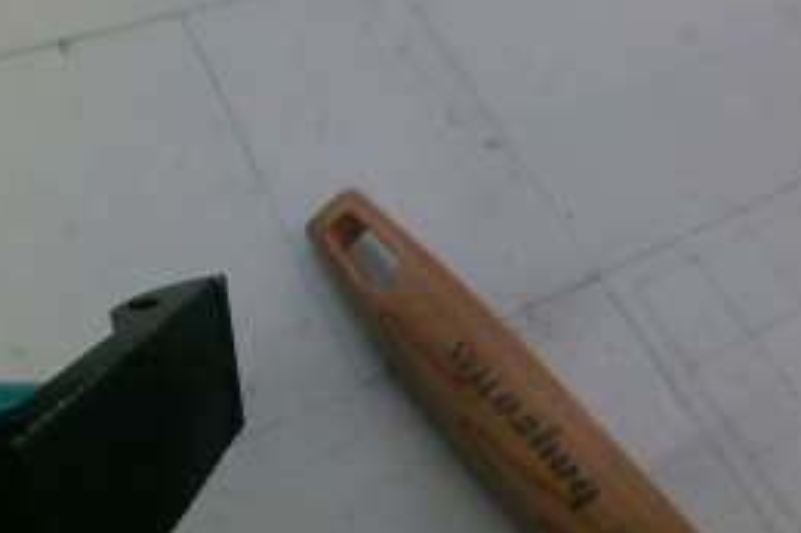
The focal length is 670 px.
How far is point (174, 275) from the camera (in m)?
0.151
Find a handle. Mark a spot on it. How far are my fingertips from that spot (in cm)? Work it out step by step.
Where the fingertips would meet: at (546, 312), depth ≈ 11.4 cm
Handle: at (583, 497), depth ≈ 12.0 cm
Forward = object depth - fingertip depth = 12.0 - 11.4 = 0.6 cm
Right of the fingertips ≈ 0.7 cm
Down from the fingertips ≈ 3.4 cm
Total distance = sqrt(forward^2 + right^2 + down^2) = sqrt(0.6^2 + 0.7^2 + 3.4^2) = 3.5 cm
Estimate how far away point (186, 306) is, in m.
0.081
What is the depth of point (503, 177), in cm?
17.8
